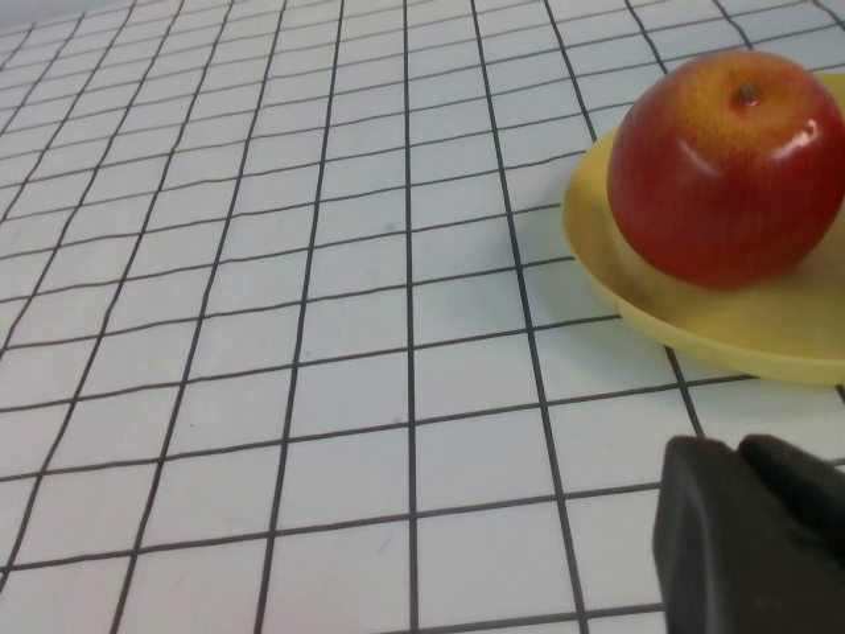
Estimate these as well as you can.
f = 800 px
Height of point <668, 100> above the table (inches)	3.1
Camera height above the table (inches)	8.7
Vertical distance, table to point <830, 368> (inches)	0.8
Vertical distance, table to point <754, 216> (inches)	2.0
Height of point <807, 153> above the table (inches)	2.6
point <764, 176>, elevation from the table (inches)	2.5
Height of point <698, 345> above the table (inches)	0.8
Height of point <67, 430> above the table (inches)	0.0
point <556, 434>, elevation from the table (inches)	0.0
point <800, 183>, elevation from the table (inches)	2.3
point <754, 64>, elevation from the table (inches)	3.2
